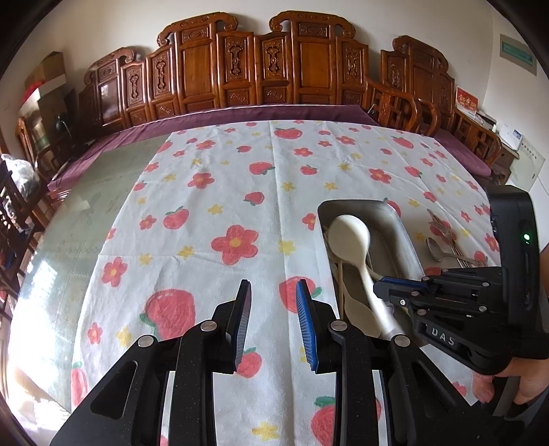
pixel of the spoon	(351,236)
distance from the surface at (393,240) to the surface at (227,266)	0.24 meters
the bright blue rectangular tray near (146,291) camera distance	can't see any bright blue rectangular tray
